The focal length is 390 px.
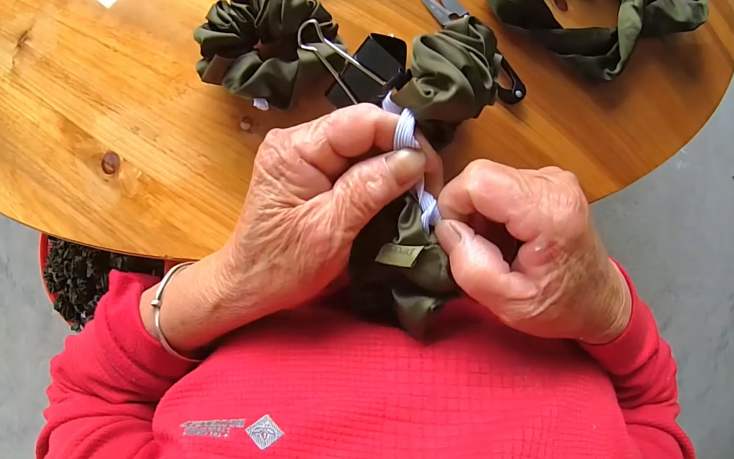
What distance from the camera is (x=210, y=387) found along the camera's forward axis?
0.568 feet

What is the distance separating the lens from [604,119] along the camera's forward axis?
0.243 metres

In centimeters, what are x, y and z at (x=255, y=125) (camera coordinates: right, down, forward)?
(-6.9, -6.5, 22.7)

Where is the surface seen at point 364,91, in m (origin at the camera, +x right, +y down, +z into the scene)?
(-0.001, -0.079, 0.210)

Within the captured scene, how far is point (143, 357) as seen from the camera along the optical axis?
0.187m

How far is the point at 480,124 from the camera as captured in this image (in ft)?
0.781

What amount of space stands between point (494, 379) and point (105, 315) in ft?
0.751

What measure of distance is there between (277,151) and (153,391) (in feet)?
0.546

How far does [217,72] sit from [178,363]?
16.8 cm

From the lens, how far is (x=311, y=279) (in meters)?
0.155

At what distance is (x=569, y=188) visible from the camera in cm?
14.0

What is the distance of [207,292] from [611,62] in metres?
0.309

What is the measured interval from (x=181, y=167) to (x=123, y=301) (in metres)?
0.092

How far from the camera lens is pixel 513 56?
0.235m

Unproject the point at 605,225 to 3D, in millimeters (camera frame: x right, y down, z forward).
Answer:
(730, -17, 1009)

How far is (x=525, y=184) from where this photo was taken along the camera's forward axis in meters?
0.144

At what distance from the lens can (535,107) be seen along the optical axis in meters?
0.240

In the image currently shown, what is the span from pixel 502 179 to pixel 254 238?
0.103 meters
